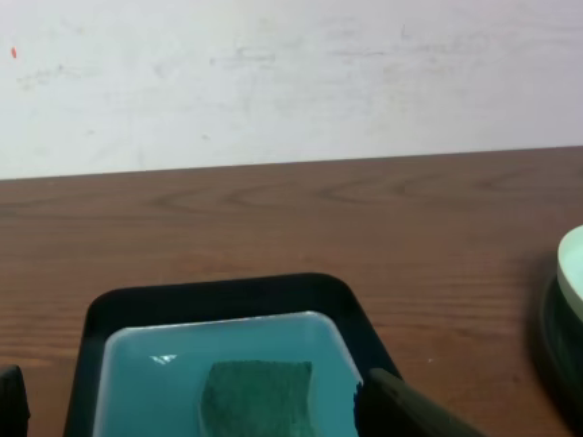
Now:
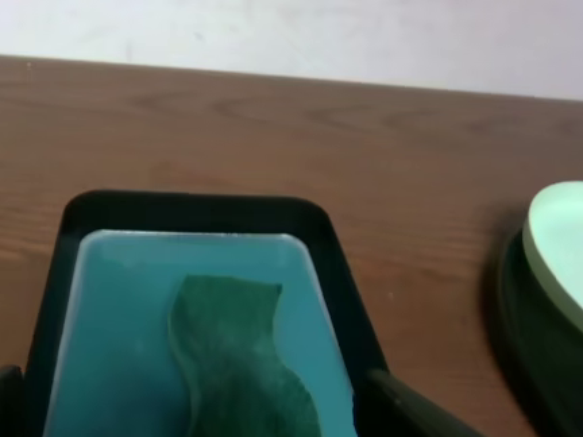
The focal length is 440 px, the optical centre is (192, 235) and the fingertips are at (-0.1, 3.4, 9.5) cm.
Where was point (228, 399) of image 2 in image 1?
out of view
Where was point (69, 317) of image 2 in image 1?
[98, 421]
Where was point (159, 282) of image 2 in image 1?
[187, 374]
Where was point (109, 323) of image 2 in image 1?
[140, 423]
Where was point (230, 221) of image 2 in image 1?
[250, 304]
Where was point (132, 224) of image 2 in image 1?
[155, 319]
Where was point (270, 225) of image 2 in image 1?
[292, 304]
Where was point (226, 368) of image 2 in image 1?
out of view
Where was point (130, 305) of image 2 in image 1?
[159, 402]
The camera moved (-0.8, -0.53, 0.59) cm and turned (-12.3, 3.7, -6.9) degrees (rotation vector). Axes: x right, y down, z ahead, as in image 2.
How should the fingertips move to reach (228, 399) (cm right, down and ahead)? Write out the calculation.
Match in image 1: out of view, so can't triangulate
Depth ~ 21.9 cm
Right of the camera = (x - centre x) * depth / focal length = (228 - 192) * 21.9 / 440 = 1.8 cm
Down from the camera = (y - centre y) * depth / focal length = (399 - 235) * 21.9 / 440 = 8.2 cm
Offset = (right, down, depth) - fingertips = (1.8, 8.2, 21.9) - (-0.1, 3.4, 9.5) = (1.9, 4.8, 12.4) cm
Between the fingers? no
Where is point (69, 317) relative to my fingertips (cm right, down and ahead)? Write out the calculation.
Match in image 1: (98, 421)
Lens distortion: small, but there's too little parallax to triangulate reliably
Depth ~ 27.3 cm
Right of the camera = (x - centre x) * depth / focal length = (69 - 192) * 27.3 / 440 = -7.6 cm
Down from the camera = (y - centre y) * depth / focal length = (317 - 235) * 27.3 / 440 = 5.1 cm
Offset = (right, down, depth) - fingertips = (-7.6, 5.1, 27.3) - (-0.1, 3.4, 9.5) = (-7.5, 1.7, 17.8) cm
Between the fingers? no
